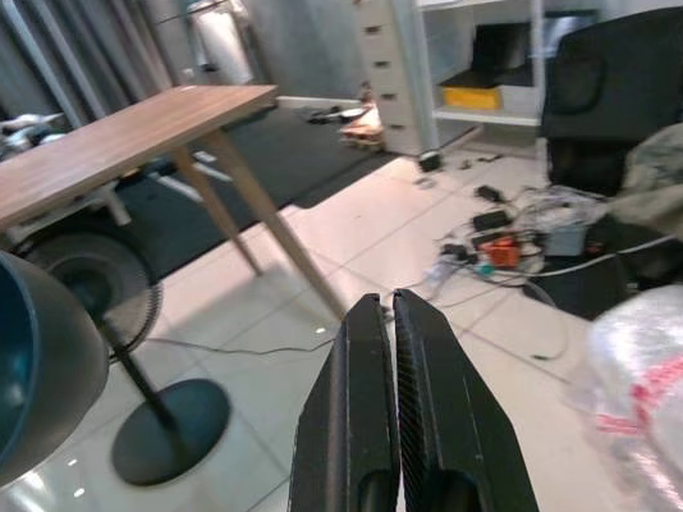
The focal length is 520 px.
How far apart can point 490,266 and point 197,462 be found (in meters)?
0.878

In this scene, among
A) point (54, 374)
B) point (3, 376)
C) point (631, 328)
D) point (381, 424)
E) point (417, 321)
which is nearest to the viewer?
point (381, 424)

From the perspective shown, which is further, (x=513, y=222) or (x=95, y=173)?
(x=513, y=222)

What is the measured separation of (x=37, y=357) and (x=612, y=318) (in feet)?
3.065

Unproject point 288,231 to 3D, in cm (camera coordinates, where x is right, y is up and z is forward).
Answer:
(-12.3, 5.8, 120.4)

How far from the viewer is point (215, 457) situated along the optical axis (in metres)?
1.169

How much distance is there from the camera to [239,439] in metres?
1.193

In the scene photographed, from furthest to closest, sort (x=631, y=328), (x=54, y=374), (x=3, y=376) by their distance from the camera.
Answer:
(x=631, y=328) > (x=3, y=376) > (x=54, y=374)

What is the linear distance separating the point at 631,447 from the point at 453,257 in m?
0.733

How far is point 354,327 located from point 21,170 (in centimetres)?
122.9

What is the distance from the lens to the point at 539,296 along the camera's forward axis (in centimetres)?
129.1

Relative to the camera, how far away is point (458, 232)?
5.321 ft

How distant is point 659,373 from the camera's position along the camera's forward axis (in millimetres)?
769

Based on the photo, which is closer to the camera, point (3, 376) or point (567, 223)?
point (3, 376)

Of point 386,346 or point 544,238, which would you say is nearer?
point 386,346

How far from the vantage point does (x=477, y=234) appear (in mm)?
1578

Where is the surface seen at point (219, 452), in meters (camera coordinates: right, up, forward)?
(-0.276, -0.443, 1.181)

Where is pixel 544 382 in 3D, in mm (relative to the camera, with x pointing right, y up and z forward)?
(417, -259, 1086)

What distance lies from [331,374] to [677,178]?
1.045m

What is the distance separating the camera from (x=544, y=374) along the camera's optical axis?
110.1 cm

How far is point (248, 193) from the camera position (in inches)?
45.16

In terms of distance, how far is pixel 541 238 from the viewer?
144.3 cm

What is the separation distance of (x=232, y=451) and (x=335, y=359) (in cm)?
119.5
